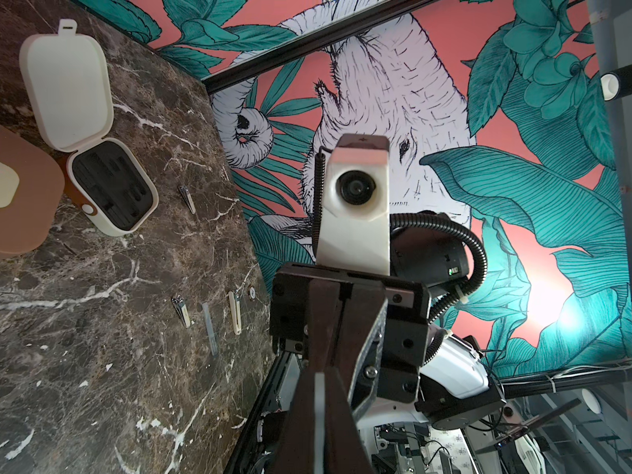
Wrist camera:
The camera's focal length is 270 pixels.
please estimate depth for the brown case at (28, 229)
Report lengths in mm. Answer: 244 mm
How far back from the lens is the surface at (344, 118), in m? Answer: 0.724 m
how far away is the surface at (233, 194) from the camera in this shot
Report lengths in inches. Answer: 28.3 in
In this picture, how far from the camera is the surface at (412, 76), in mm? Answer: 677 mm
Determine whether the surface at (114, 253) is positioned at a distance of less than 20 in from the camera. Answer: Yes
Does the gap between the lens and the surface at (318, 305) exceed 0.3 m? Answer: No
